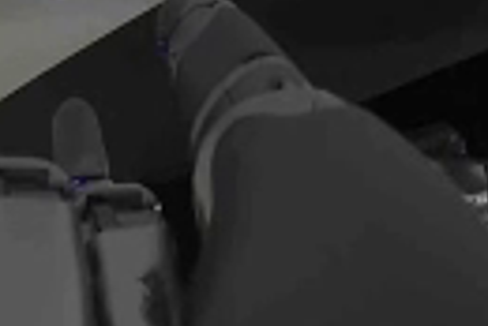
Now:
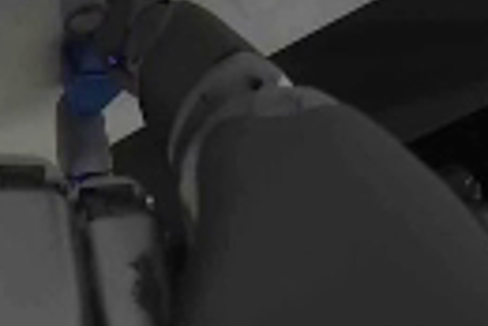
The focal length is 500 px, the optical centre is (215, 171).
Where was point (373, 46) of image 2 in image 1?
out of view
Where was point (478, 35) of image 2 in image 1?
out of view
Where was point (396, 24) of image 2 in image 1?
out of view
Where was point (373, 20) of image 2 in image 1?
out of view
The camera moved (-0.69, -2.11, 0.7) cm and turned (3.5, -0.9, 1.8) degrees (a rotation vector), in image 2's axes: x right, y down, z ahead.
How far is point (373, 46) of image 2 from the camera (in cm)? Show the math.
In image 1: out of view, so can't triangulate
Depth by eye ≈ 21.3 cm
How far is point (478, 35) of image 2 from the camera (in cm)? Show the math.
In image 1: out of view, so can't triangulate
Depth by eye ≈ 24.9 cm
